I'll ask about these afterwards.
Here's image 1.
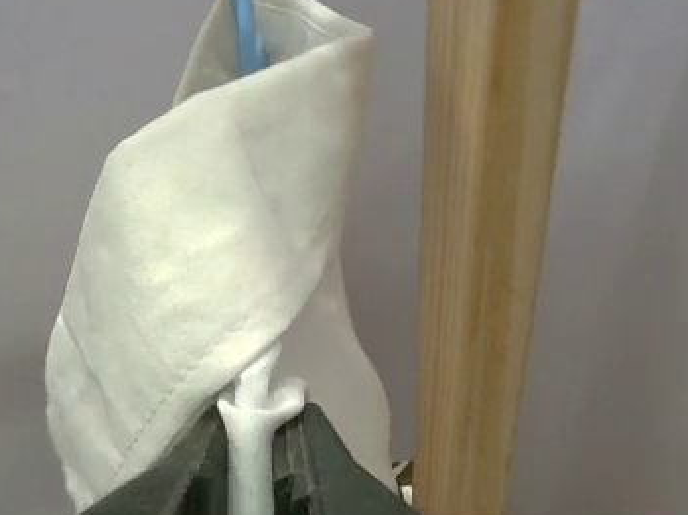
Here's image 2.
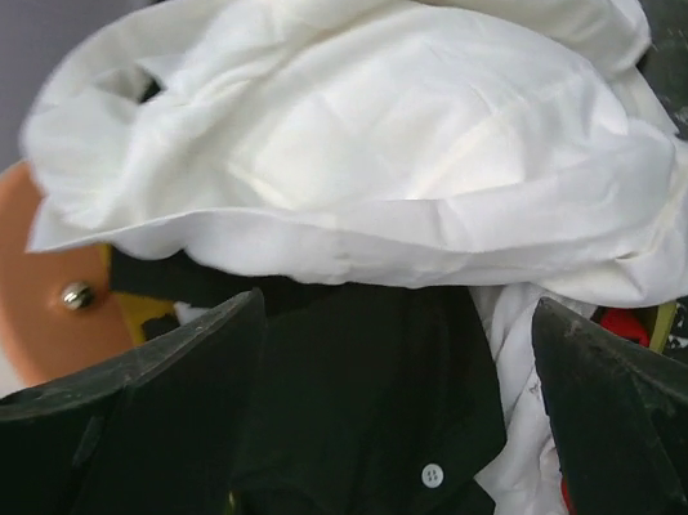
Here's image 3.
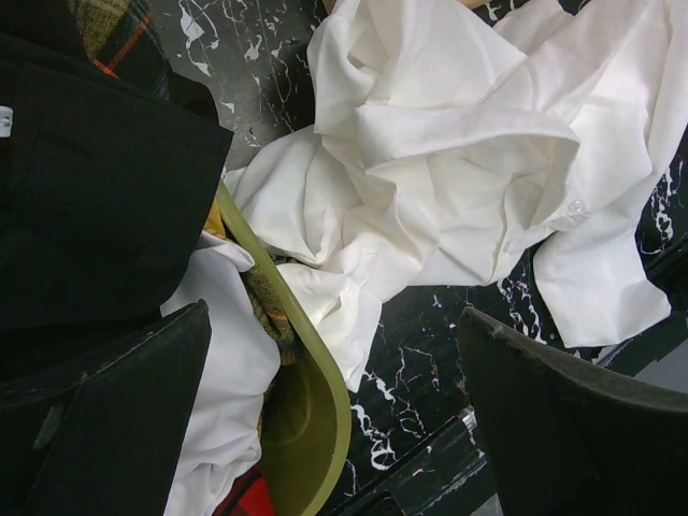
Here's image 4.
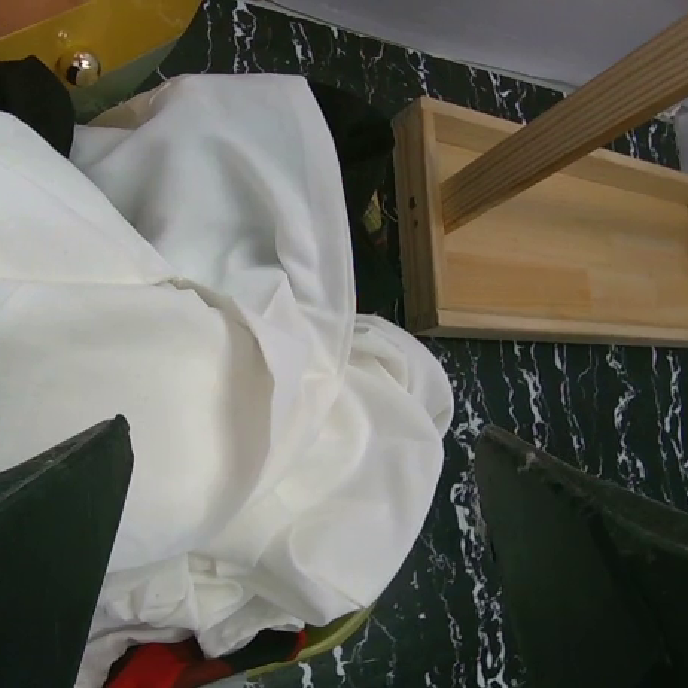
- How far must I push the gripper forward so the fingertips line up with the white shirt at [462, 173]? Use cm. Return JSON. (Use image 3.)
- {"answer_cm": 22.1}
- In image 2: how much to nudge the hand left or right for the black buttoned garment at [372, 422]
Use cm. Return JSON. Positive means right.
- {"right_cm": -1.3}
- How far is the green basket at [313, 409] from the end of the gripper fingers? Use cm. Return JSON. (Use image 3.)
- {"answer_cm": 12.6}
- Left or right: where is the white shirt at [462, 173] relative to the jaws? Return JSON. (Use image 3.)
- {"answer": "right"}
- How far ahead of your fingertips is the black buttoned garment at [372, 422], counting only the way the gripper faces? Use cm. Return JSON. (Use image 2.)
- {"answer_cm": 1.3}
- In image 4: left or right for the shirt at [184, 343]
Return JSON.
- {"answer": "left"}
